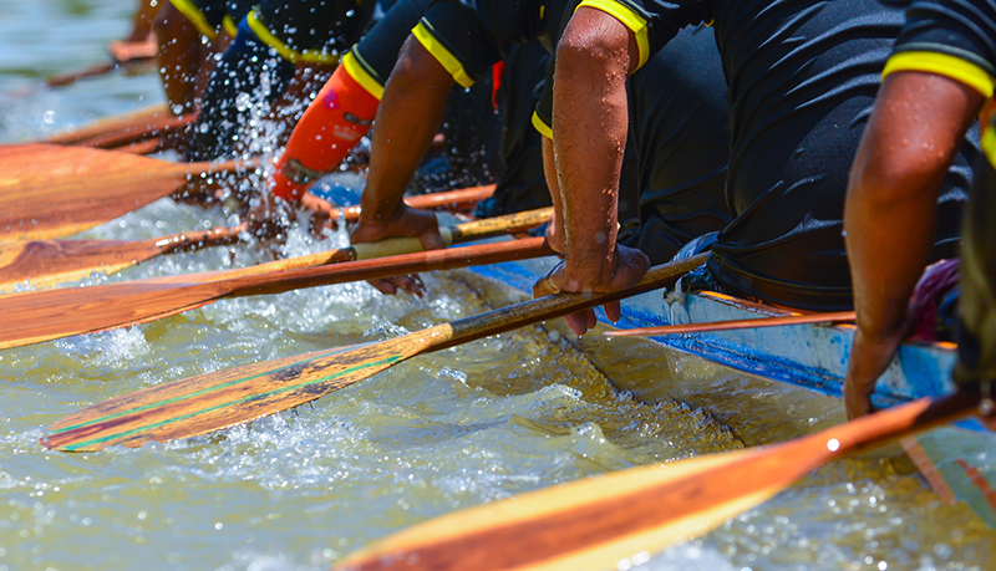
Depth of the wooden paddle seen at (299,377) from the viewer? 64.5 inches.
